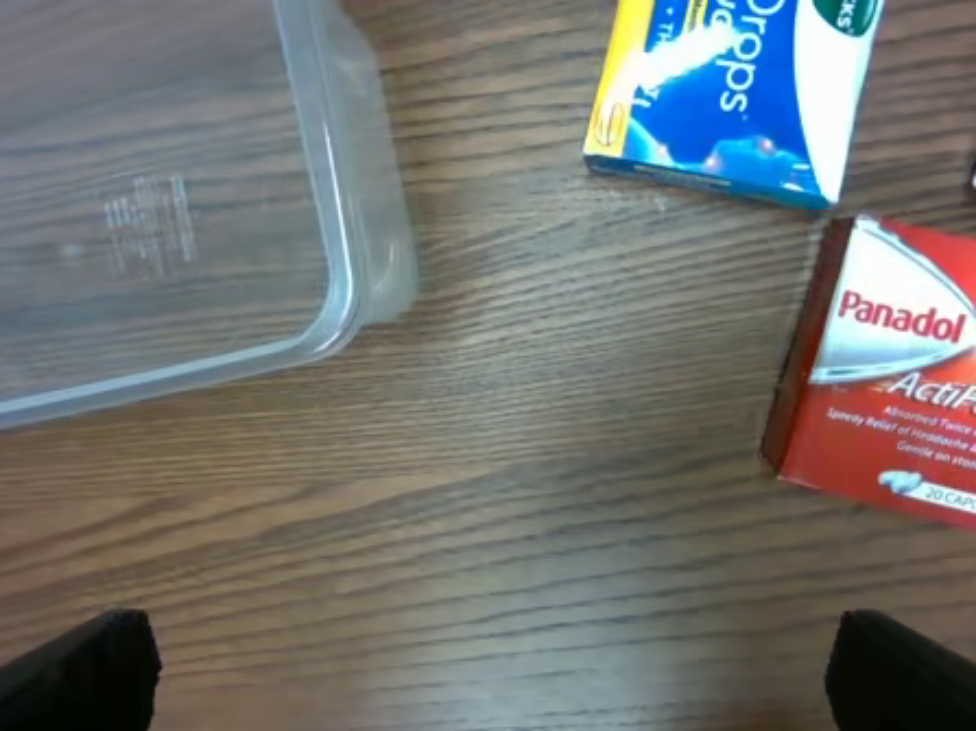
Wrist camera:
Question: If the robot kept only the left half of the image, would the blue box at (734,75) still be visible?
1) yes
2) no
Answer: 2

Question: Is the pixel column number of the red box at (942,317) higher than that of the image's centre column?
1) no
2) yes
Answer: 2

